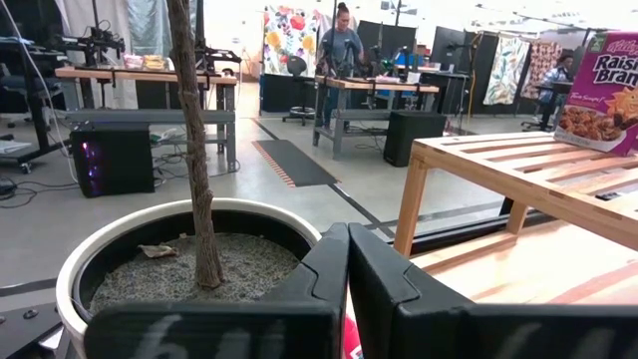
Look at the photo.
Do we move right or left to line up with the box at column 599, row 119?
right

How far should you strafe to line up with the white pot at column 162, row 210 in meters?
left 0.16

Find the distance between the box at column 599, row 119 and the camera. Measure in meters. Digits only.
0.33

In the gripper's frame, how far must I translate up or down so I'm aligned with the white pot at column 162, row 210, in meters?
down 0.07

